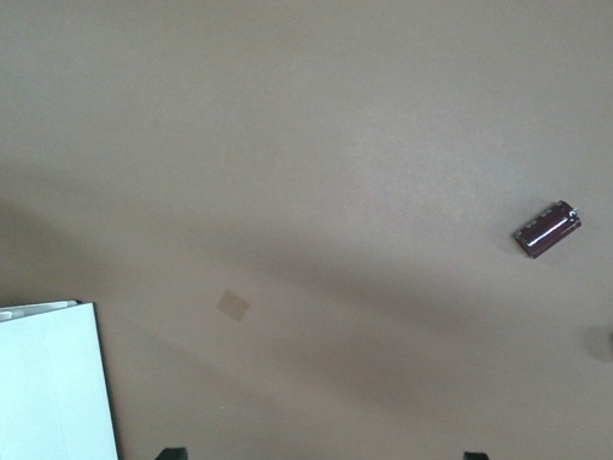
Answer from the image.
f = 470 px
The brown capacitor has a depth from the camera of 41.6 centimeters.
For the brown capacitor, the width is 2.9 centimeters.
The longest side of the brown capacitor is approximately 5.5 centimeters.
